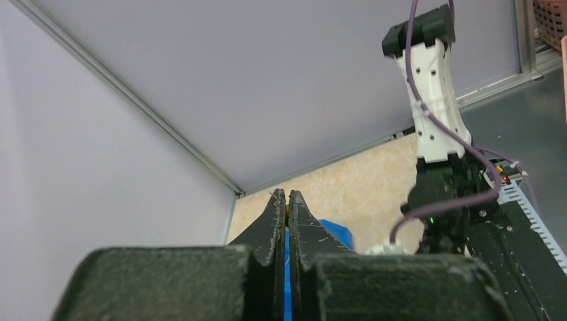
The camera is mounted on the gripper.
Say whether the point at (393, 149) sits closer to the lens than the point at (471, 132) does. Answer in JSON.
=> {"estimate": false}
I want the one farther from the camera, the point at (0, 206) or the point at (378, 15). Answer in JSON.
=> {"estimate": "point at (378, 15)"}
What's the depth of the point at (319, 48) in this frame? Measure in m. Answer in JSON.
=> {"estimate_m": 0.766}
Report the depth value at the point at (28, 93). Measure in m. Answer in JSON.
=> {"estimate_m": 0.670}
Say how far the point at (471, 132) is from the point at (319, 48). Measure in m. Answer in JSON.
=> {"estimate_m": 0.452}
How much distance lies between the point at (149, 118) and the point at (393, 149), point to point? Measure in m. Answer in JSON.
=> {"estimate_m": 0.781}
